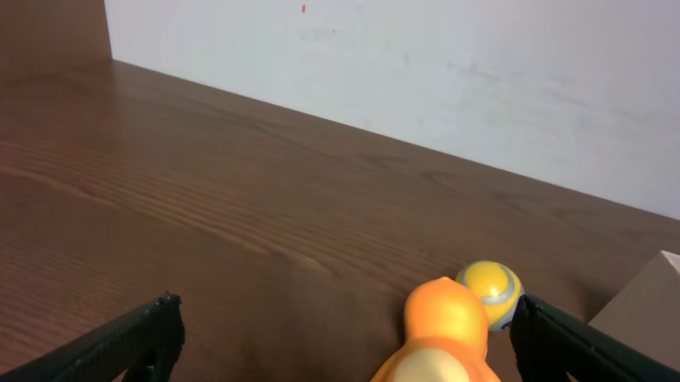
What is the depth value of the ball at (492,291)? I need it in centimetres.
Estimated at 27.6 centimetres.
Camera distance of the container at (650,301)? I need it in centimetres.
That's 27.0 centimetres.
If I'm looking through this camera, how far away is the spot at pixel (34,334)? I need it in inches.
The spot at pixel (34,334) sits about 8.9 inches away.
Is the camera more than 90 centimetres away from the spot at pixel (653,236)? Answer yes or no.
No
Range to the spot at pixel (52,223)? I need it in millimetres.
The spot at pixel (52,223) sits about 305 millimetres away.
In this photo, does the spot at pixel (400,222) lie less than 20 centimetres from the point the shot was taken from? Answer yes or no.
No
